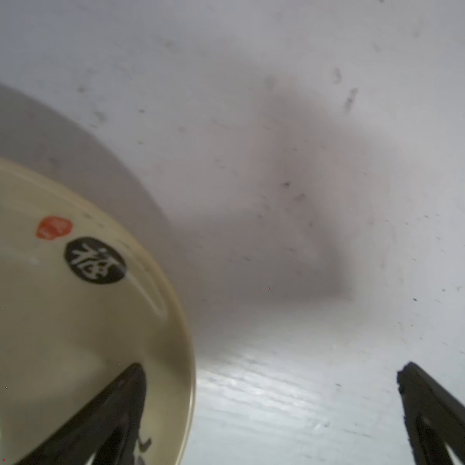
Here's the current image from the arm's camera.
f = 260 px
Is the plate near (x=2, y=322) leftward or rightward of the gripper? left
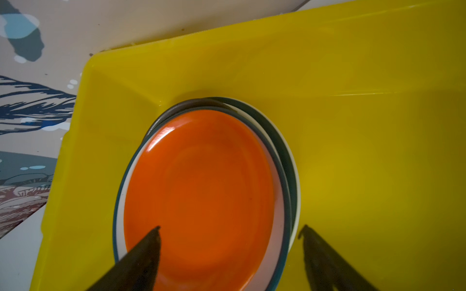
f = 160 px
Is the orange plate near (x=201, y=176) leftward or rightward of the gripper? left
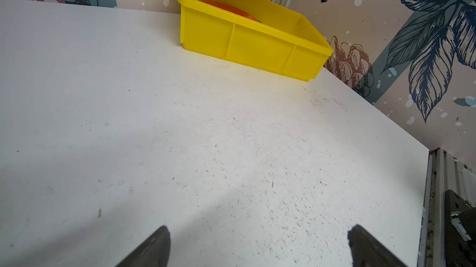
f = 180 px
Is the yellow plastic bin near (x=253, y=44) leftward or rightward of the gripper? left
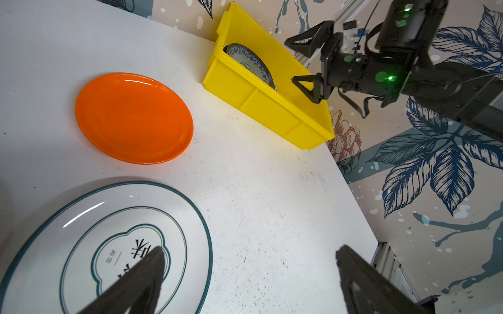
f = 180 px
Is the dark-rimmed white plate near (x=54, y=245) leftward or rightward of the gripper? left
